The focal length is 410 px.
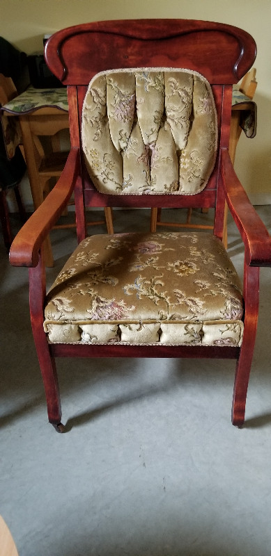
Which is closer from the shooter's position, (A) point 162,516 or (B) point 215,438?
(A) point 162,516

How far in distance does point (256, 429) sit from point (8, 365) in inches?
34.1

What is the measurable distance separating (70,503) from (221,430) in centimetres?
47

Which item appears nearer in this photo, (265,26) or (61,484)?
(61,484)

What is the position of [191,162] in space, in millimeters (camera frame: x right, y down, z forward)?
(173, -358, 1286)

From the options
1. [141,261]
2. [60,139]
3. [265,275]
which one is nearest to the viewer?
[141,261]

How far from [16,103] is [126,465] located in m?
1.47

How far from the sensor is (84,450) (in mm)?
1165

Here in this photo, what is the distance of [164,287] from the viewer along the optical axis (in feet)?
3.42

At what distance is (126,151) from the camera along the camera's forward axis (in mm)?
1294

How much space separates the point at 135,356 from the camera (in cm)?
108

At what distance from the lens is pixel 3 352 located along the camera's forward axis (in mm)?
1555

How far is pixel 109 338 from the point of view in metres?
1.02

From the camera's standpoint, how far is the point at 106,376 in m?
1.44

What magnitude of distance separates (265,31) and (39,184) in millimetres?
1543

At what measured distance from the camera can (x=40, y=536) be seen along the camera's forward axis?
967mm

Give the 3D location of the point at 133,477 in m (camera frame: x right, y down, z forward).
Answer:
(-0.01, 0.53, 1.09)

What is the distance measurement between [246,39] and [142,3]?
1.40 m

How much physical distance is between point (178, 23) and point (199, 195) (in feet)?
1.59

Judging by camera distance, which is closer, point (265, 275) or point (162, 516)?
point (162, 516)

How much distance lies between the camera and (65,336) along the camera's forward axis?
1022 mm

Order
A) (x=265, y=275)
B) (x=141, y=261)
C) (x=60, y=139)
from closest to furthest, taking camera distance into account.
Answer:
(x=141, y=261), (x=265, y=275), (x=60, y=139)

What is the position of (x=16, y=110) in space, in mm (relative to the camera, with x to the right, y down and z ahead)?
(-484, -683, 1684)
